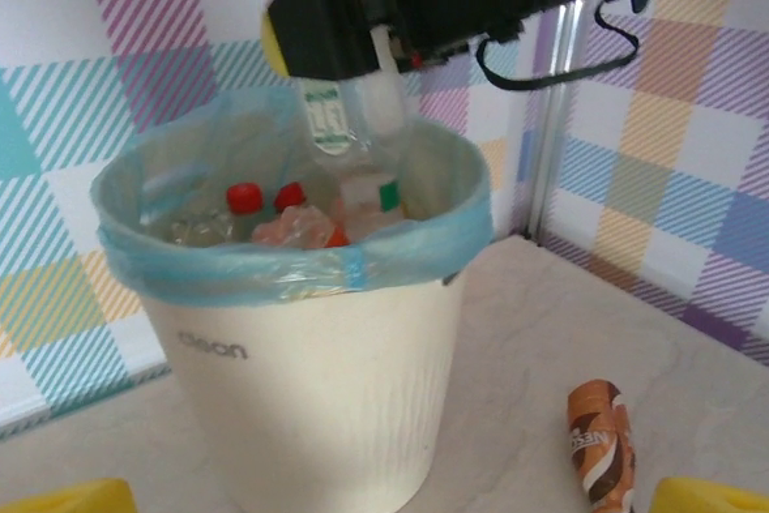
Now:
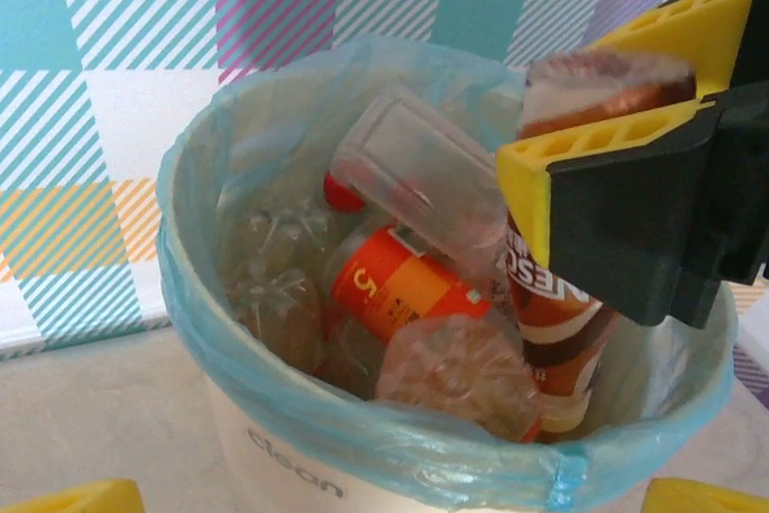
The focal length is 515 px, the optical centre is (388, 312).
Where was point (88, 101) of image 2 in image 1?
[50, 195]
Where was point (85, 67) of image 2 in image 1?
[44, 169]
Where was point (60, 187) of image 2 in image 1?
[41, 267]
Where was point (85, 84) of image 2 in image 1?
[46, 182]
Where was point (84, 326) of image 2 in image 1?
[81, 389]
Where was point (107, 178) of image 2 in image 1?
[76, 253]
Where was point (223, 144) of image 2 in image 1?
[138, 175]
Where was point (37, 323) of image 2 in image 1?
[41, 391]
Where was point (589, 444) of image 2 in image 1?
[363, 242]
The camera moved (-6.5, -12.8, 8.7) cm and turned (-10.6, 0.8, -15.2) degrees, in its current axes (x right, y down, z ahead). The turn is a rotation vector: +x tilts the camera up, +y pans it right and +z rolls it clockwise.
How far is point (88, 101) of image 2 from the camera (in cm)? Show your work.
In image 1: (50, 195)
Lens distortion: small
With the camera's turn undone = (50, 195) rotated by (10.6, -0.8, 15.2) degrees = (72, -8)
Disparity in y = -8 - 101 = -109 px
Pixels from centre = -8 - 312 = -320 px
Depth = (focal length · move down - pixels from centre · move ahead) / disparity = (515 · (-12.8) - (-320) · 8.7) / (-109) = (-6592 - (-2784)) / (-109) = -3808 / (-109) = 34.9 cm
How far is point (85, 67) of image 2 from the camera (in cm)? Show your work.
In image 1: (44, 169)
Lens distortion: small
With the camera's turn undone = (44, 169) rotated by (10.6, -0.8, 15.2) degrees = (70, -40)
Disparity in y = -40 - 67 = -107 px
Pixels from centre = -40 - 312 = -352 px
Depth = (focal length · move down - pixels from centre · move ahead) / disparity = (515 · (-12.8) - (-352) · 8.7) / (-107) = (-6592 - (-3062.4)) / (-107) = -3529.6 / (-107) = 33.0 cm
